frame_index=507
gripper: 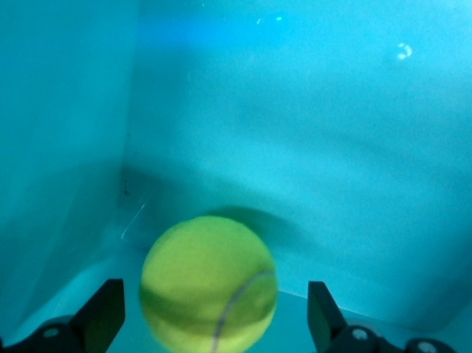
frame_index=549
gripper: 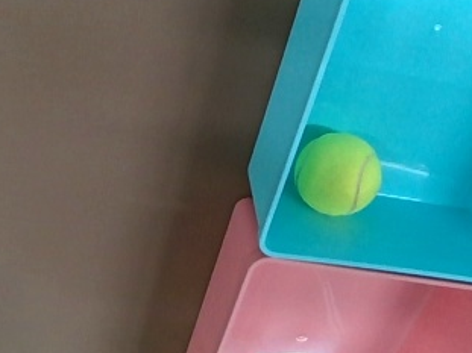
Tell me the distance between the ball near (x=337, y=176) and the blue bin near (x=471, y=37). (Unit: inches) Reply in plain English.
I'd say 5.9 in.
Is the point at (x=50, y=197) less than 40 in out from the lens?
Yep
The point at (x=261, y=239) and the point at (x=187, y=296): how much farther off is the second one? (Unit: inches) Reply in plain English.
Around 5.5 in deeper.
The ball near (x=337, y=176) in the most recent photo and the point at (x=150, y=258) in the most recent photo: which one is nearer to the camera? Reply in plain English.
The ball near (x=337, y=176) in the most recent photo is in front.
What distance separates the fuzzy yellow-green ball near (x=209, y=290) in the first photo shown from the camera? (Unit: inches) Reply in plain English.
About 5.2 in from the camera.
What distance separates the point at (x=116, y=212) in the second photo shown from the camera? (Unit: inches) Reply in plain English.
The camera is 19.9 in from the point at (x=116, y=212) in the second photo shown.
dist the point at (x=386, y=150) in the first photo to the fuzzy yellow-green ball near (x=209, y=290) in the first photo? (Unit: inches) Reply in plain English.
approx 4.0 in
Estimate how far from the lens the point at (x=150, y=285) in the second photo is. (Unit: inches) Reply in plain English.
Roughly 21.7 in.
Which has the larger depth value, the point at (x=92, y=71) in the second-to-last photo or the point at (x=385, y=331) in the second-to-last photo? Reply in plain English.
I think the point at (x=385, y=331) in the second-to-last photo.
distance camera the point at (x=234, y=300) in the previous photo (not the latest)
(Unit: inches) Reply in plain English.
5.2 in, roughly.
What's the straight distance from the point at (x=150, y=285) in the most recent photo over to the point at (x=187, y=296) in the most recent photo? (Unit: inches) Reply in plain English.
1.5 in
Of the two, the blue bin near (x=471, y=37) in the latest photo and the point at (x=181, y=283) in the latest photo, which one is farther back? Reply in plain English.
Looks like the point at (x=181, y=283) in the latest photo.
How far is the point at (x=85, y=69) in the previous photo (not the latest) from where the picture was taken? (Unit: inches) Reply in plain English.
It's 4.4 in away.
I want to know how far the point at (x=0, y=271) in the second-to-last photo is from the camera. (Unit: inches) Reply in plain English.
Looks like 4.2 in.
